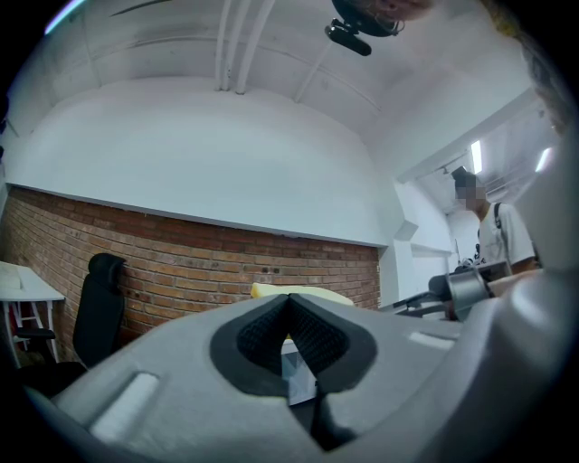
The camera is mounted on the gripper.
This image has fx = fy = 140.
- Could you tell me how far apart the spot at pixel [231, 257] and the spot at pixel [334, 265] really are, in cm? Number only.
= 74.8
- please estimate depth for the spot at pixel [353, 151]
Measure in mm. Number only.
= 1437
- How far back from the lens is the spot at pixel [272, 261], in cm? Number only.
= 84.2
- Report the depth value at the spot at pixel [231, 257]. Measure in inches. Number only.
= 29.6
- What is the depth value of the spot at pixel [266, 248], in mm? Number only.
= 852
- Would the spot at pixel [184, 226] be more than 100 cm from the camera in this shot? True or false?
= False
